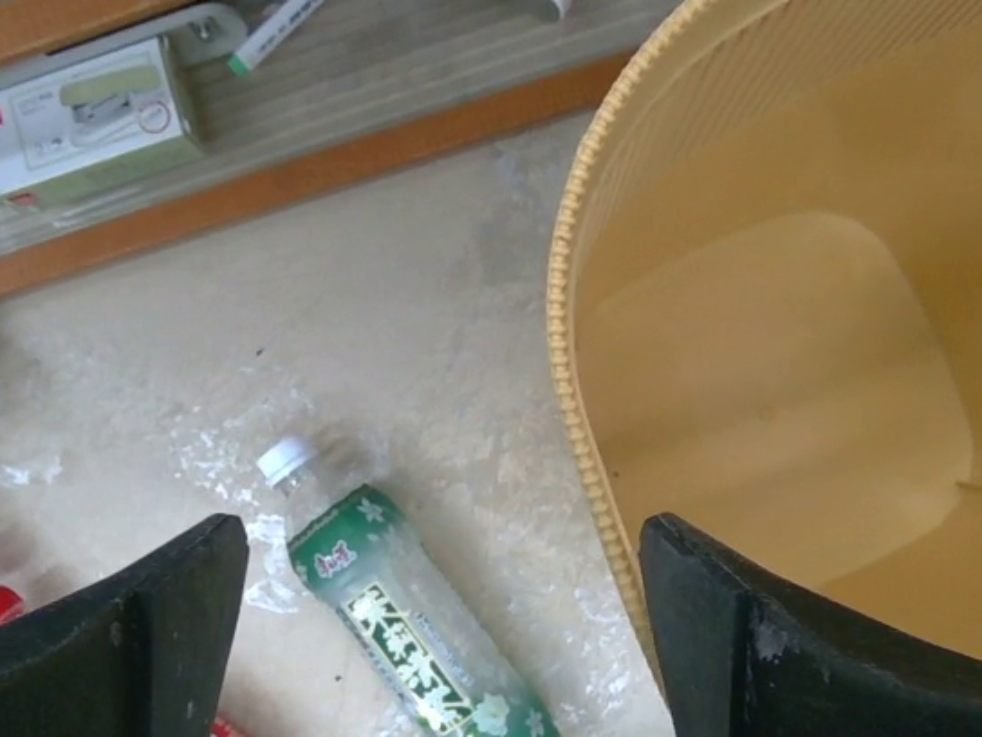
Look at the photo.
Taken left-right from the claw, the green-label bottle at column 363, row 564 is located 42 mm to the left.
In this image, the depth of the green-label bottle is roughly 395 mm.
